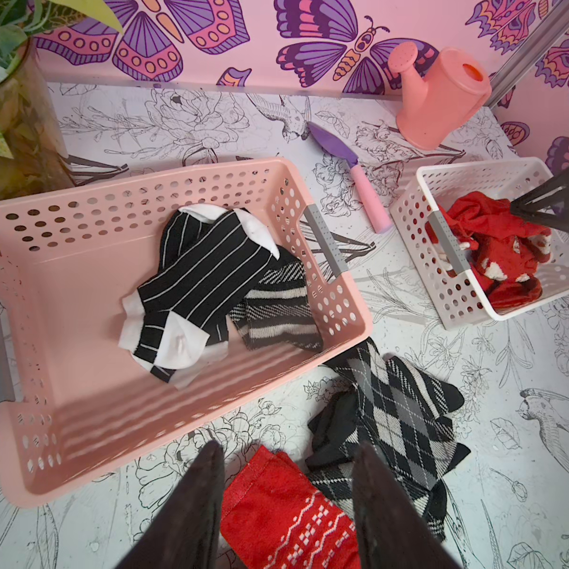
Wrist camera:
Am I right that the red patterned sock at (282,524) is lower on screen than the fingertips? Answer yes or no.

yes

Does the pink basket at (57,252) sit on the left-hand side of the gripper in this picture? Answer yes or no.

yes

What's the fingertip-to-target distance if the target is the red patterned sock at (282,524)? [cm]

about 22.9cm

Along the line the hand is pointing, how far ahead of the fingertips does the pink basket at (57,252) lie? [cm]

about 23.1cm

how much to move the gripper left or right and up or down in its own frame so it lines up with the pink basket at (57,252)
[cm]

left by 23.0cm and down by 3.2cm

